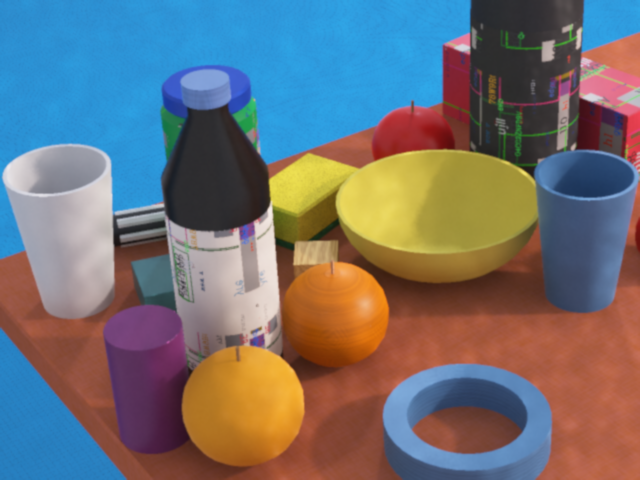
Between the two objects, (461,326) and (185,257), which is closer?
(185,257)

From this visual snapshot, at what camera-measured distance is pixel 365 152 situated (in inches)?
48.31

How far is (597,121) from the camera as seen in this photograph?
3.730 ft

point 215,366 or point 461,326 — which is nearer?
point 215,366

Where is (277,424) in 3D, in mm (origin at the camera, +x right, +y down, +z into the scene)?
(-26, 112, 844)

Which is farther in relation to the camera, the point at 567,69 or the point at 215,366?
the point at 567,69

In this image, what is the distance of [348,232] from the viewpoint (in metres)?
1.027

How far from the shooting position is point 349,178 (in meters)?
1.084

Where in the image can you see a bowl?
(438, 214)

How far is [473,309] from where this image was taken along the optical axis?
1.013 m

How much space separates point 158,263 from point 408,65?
191.6 cm

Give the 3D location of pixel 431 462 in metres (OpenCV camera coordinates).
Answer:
(0.067, 0.134, 0.837)

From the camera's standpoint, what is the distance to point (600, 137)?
1.141 metres

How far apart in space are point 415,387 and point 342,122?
182.1 centimetres

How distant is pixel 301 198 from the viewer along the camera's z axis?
109.2cm

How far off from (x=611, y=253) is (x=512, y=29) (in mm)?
195

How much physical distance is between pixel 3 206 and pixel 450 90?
1.398m

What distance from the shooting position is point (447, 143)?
114.2cm
